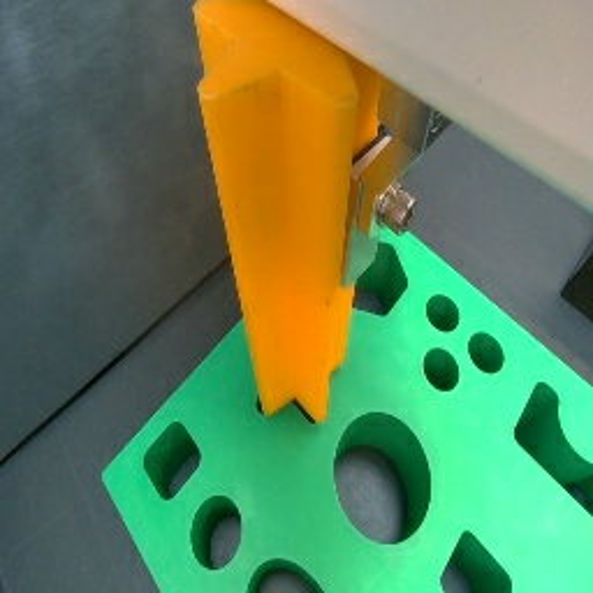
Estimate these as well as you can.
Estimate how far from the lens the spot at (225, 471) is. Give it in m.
0.200 meters
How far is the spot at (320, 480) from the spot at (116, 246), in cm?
19.5 centimeters
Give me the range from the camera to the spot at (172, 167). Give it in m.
0.288 meters
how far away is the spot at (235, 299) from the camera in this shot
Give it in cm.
30.7 centimeters
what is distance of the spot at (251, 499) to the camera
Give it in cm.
19.4 centimeters
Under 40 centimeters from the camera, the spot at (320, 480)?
yes
